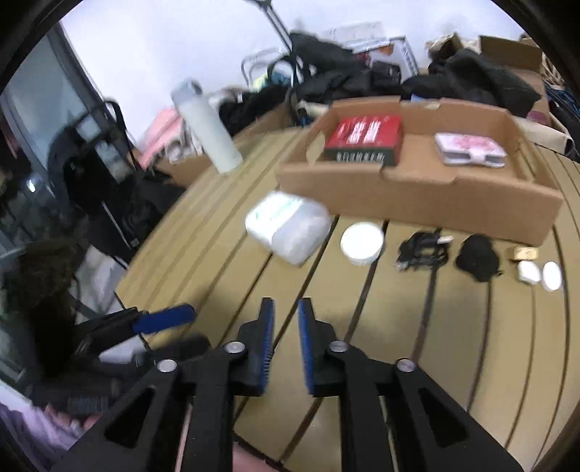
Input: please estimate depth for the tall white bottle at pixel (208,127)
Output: 384 mm
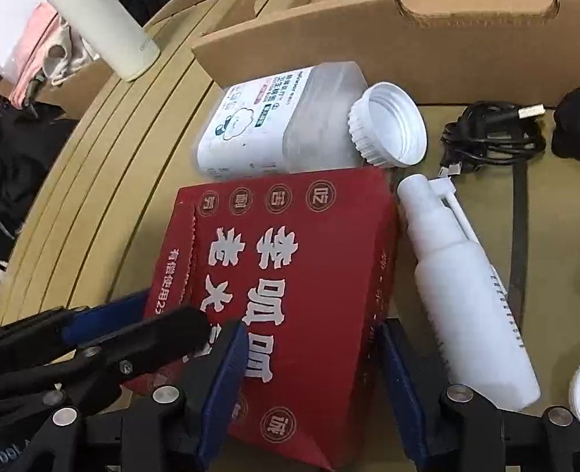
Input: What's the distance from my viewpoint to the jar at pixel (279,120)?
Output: 152 mm
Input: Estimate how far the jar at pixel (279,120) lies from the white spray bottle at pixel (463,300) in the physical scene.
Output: 106 mm
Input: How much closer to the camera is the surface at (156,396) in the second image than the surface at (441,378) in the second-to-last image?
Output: 38 mm
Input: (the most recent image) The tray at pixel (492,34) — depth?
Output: 120 mm
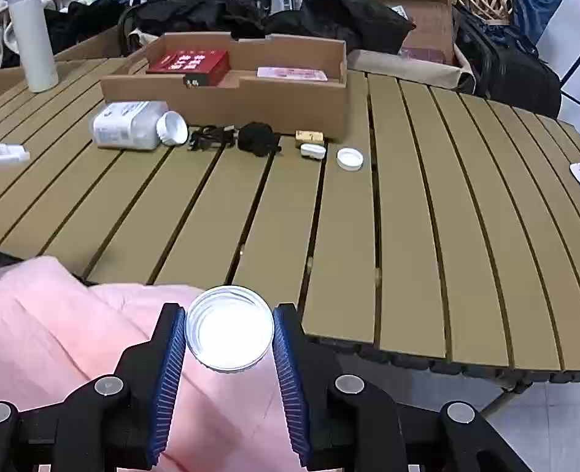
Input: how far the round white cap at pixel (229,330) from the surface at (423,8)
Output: 832 mm
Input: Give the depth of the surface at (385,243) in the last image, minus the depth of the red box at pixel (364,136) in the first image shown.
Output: 54 mm
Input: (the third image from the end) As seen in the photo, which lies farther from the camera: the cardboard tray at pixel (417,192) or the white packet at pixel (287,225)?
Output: the white packet
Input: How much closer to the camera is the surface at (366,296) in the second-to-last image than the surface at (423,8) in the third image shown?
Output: 573 mm
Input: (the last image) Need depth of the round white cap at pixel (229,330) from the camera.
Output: 119 mm
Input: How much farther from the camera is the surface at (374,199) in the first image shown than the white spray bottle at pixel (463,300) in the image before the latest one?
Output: 108 mm
